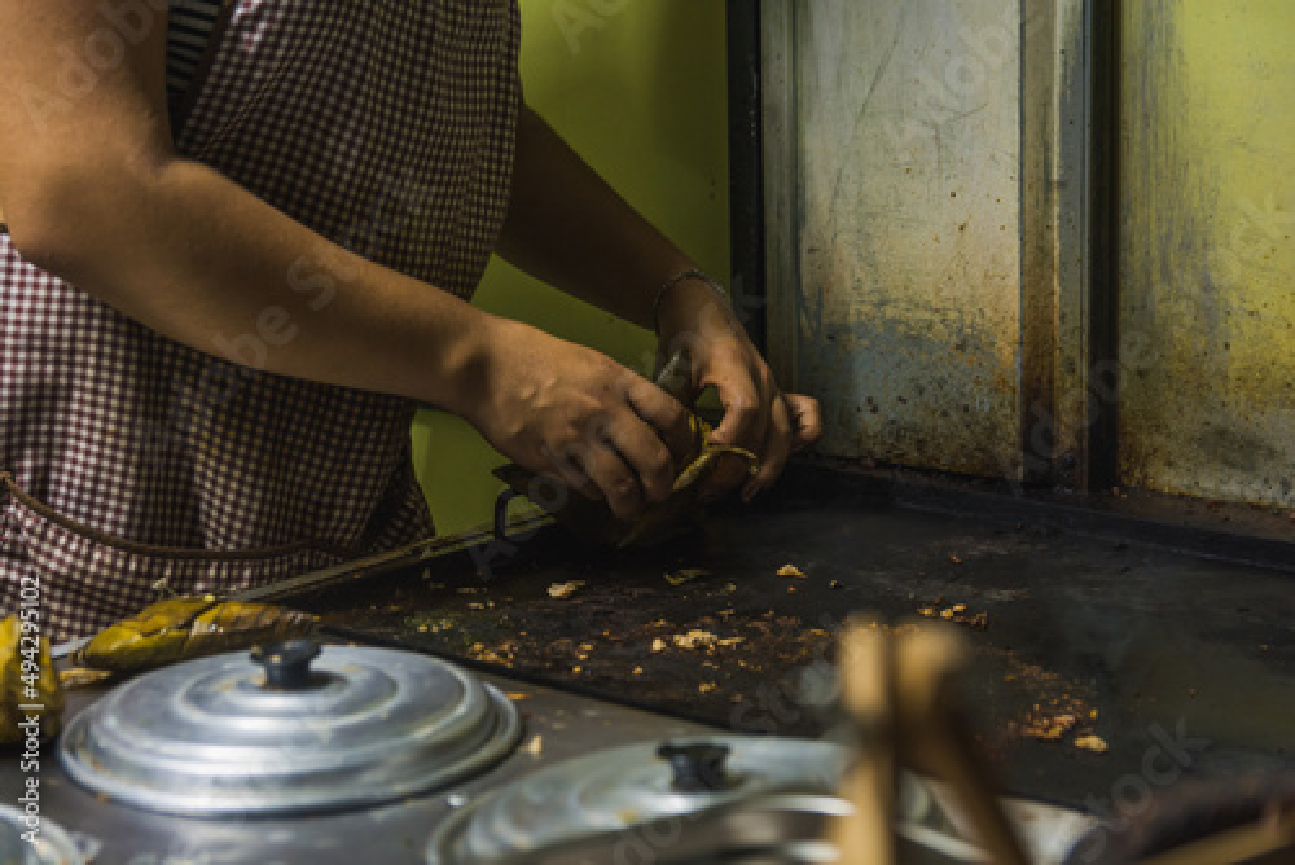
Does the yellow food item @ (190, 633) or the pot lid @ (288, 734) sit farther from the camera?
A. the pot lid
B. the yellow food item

B

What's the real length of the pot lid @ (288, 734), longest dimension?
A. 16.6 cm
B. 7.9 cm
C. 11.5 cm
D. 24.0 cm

D

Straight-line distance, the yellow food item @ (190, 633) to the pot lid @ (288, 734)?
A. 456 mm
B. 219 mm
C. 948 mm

B

